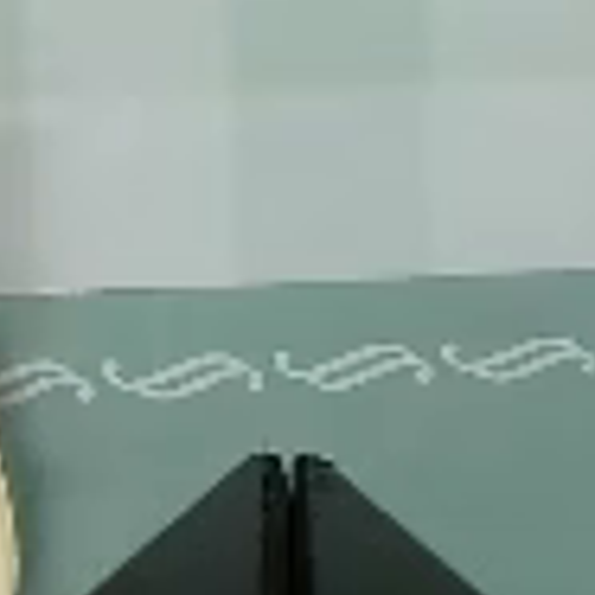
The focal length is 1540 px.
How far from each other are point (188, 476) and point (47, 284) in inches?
1.96

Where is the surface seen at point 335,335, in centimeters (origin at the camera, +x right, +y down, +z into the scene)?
(0.8, 0.8, 31.5)

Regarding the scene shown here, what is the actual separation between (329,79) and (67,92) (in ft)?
0.168

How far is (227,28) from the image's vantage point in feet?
0.975

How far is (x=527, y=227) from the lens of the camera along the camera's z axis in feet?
1.028

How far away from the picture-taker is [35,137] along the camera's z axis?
29.9cm

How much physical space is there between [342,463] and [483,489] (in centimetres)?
3.1

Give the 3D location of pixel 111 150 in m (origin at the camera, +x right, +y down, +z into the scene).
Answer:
(-0.036, -0.029, 0.301)

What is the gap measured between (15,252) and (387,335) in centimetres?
7.7

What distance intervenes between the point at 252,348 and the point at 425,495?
4.9 centimetres

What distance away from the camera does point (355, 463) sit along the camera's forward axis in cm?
32.3

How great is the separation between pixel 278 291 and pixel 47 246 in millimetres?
47

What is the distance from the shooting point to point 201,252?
30.8cm

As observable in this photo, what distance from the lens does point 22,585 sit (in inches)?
12.71

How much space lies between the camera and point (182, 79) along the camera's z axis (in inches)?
11.77

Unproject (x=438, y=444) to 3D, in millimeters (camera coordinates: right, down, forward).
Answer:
(30, 31, 324)

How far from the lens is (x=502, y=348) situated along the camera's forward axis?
12.58 inches

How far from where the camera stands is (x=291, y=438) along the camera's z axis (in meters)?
0.320
